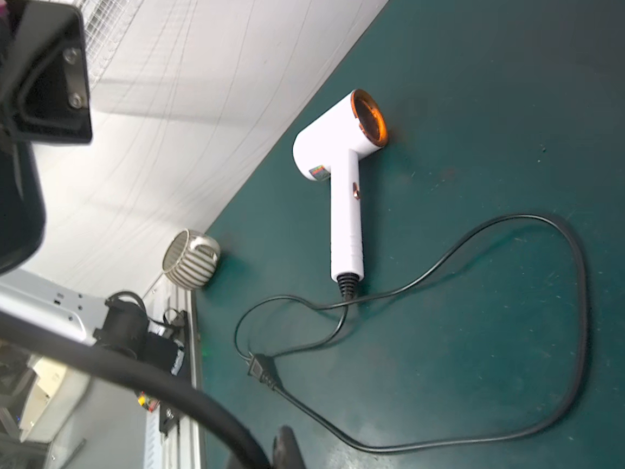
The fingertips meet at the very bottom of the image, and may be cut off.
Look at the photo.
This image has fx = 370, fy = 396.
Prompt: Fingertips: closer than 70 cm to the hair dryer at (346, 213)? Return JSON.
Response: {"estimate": true}

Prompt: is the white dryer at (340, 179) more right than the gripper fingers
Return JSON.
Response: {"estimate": true}

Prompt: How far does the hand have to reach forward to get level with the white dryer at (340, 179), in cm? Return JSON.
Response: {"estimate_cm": 37.7}

